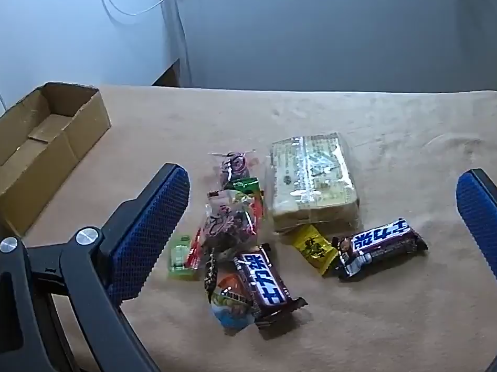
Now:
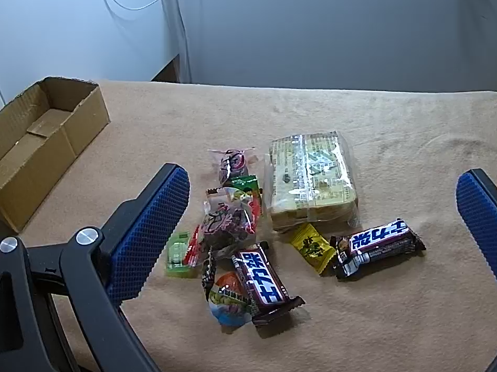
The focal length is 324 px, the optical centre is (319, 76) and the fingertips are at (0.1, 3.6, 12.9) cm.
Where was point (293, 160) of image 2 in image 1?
[294, 161]
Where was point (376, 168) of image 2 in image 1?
[377, 169]
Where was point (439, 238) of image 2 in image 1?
[441, 237]
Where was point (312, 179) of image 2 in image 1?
[313, 181]
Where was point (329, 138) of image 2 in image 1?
[330, 140]
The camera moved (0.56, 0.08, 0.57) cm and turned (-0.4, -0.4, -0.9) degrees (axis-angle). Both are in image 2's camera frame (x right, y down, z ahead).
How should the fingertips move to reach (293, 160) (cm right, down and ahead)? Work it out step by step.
Same point in image 1: (294, 161)
Lens distortion: small
Without the rotation = (294, 161) rotated by (0.4, 0.4, 0.9) degrees = (295, 158)
Disparity in x = 295 - 293 = 2 px, too small to triangulate
Estimated depth ≈ 31.7 cm
Right of the camera ≈ -2.6 cm
Down from the camera ≈ 8.4 cm
Offset = (right, down, depth) - fingertips = (-2.6, 8.4, 31.7) - (0.1, 3.6, 12.9) = (-2.7, 4.8, 18.8) cm
If I closed now, would that point be between the fingertips? no
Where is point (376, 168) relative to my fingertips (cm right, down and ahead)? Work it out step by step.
Same point in image 1: (377, 169)
Lens distortion: small
Without the rotation = (377, 169) rotated by (0.4, 0.4, 0.9) degrees = (378, 168)
Disparity in x = 378 - 376 = 2 px, too small to triangulate
Estimated depth ≈ 35.1 cm
Right of the camera ≈ 6.4 cm
Down from the camera ≈ 10.3 cm
Offset = (right, down, depth) - fingertips = (6.4, 10.3, 35.1) - (0.1, 3.6, 12.9) = (6.3, 6.7, 22.2) cm
If I closed now, would that point be between the fingertips? no
